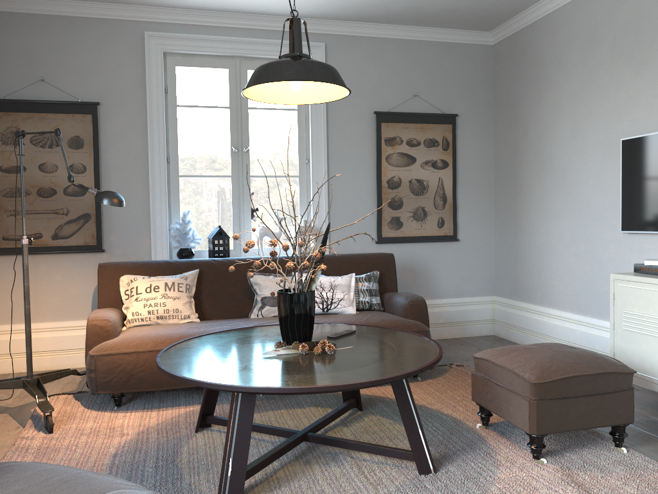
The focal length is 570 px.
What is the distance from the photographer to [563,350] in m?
2.69

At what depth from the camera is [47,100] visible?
4255mm

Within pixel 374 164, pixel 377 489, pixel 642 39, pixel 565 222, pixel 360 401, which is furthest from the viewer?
pixel 374 164

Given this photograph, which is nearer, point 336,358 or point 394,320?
point 336,358

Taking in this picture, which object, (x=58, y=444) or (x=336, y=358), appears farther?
(x=58, y=444)

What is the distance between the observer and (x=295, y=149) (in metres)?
4.80

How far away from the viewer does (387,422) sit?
9.83 ft

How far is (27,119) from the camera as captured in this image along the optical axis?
418cm

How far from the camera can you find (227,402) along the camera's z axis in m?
3.37

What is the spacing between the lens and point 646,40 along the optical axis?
3527mm

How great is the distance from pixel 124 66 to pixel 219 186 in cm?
116

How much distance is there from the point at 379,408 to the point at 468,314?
7.25 ft

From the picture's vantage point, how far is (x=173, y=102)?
14.9ft

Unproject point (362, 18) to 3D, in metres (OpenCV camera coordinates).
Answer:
(0.27, -1.85, 4.71)

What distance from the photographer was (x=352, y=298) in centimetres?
396

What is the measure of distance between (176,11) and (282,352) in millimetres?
3105

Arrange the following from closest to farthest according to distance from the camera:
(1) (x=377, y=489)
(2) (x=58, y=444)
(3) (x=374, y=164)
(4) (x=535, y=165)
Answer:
(1) (x=377, y=489) → (2) (x=58, y=444) → (4) (x=535, y=165) → (3) (x=374, y=164)

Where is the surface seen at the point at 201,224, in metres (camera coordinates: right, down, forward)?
(-1.03, -0.15, 4.62)

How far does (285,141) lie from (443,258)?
175cm

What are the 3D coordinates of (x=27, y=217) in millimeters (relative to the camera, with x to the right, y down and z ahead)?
(-2230, -189, 4212)

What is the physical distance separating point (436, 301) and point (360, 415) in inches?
86.0

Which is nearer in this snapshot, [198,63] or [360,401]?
[360,401]

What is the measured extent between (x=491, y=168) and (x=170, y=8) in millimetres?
3051
